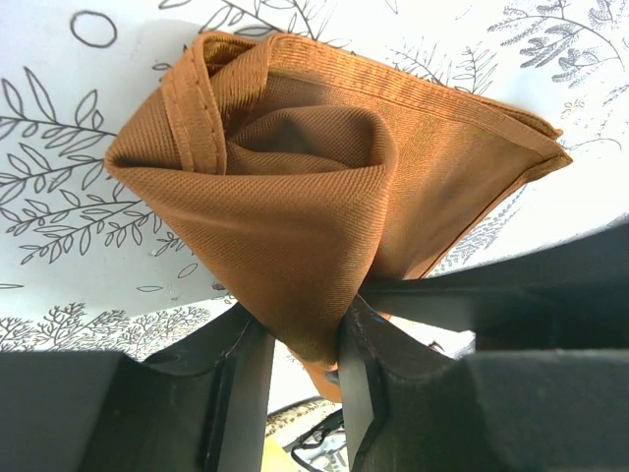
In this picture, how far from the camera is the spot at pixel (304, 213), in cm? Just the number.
8.2

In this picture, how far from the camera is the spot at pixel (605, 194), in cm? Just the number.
33.4

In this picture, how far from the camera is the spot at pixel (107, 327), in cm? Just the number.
12.0

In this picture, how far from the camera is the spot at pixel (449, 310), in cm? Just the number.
17.1

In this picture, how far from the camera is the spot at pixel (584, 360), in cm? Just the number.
3.3

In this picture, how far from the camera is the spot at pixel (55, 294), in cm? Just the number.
9.9

